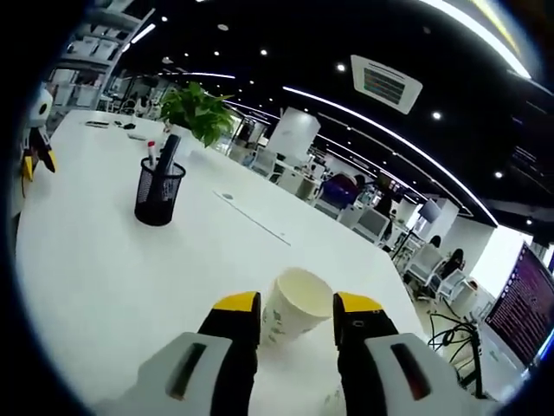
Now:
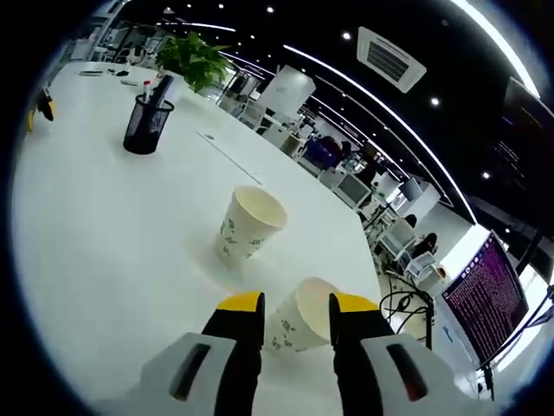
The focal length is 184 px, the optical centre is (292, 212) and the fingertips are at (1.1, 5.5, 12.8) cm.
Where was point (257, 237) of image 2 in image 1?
[305, 327]
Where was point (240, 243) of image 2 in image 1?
[288, 334]
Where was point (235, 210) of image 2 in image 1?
[279, 300]
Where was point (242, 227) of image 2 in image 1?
[290, 320]
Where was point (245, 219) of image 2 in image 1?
[291, 313]
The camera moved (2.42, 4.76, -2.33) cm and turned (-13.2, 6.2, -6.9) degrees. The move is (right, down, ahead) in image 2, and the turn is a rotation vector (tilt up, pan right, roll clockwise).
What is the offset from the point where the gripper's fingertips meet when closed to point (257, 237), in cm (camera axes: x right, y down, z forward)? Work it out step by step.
In image 1: (305, 327)
Lens distortion: too large to triangulate
Depth: about 20.0 cm
Right of the camera = (x - centre x) * depth / focal length = (257 - 292) * 20.0 / 184 = -3.8 cm
Down from the camera = (y - centre y) * depth / focal length = (237 - 212) * 20.0 / 184 = 2.7 cm
Offset = (right, down, depth) - fingertips = (-3.8, 2.7, 20.0) - (1.1, 5.5, 12.8) = (-4.9, -2.8, 7.2) cm
Is that point where the fingertips would close? no
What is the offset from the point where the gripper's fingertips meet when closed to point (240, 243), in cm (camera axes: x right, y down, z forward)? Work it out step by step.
In image 1: (288, 334)
Lens distortion: too large to triangulate
Depth: about 20.7 cm
Right of the camera: about -6.1 cm
Down from the camera: about 3.7 cm
Offset = (right, down, depth) - fingertips = (-6.1, 3.7, 20.7) - (1.1, 5.5, 12.8) = (-7.2, -1.8, 7.9) cm
Is that point where the fingertips would close? no
